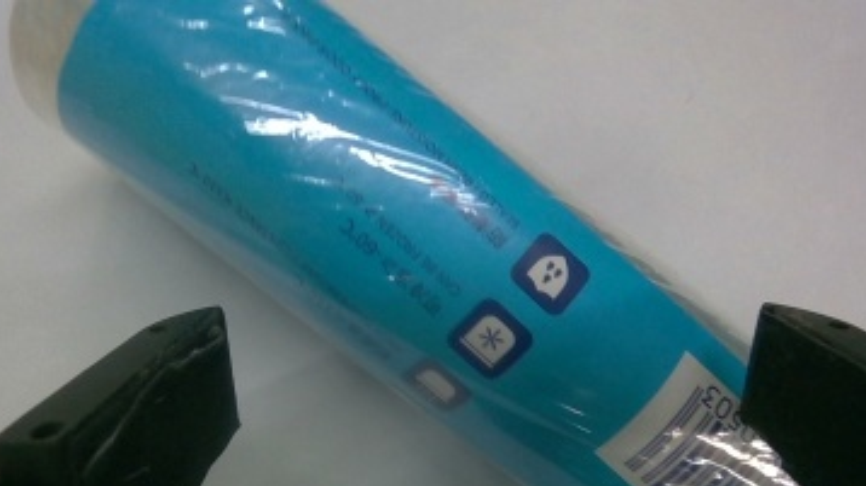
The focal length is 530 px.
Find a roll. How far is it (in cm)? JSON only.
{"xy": [407, 243], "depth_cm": 9.3}
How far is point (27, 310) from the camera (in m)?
0.122
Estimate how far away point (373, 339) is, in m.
0.102
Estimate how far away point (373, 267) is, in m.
0.095
